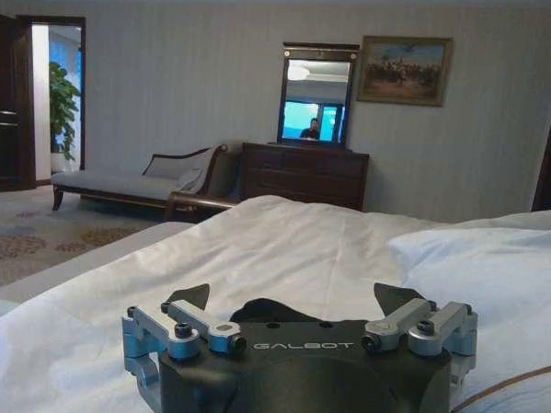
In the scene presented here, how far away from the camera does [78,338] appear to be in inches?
19.55

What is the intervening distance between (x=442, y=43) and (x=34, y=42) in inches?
178.93

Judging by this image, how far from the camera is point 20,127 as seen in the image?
4.25m

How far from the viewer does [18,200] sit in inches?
150.41

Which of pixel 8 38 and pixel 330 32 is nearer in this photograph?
pixel 330 32

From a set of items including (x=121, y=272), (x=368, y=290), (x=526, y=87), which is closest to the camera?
(x=121, y=272)

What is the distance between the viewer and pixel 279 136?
3.68 metres

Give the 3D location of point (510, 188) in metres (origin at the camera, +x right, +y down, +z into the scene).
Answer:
(2.176, -0.171, 3.364)

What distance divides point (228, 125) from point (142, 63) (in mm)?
1184

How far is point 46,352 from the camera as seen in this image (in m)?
0.46

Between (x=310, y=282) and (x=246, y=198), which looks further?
(x=246, y=198)

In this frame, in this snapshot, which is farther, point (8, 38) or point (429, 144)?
point (8, 38)

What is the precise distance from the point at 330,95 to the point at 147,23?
2105 millimetres

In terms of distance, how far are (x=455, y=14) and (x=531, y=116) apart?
1.14 meters

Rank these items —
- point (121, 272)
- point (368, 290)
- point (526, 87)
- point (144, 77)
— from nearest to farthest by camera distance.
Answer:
point (121, 272), point (368, 290), point (526, 87), point (144, 77)

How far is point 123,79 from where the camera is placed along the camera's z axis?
3990 mm

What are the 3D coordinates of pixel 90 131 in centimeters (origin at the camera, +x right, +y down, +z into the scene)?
(-212.5, -85.9, 416.4)

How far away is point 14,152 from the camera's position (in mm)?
4243

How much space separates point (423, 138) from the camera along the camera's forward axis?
11.349 ft

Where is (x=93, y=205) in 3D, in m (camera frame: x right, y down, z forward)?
(-1.956, -0.010, 3.892)

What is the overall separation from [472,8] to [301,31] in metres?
1.53

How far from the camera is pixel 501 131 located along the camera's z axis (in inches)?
130.56

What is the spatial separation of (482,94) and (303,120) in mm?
1649
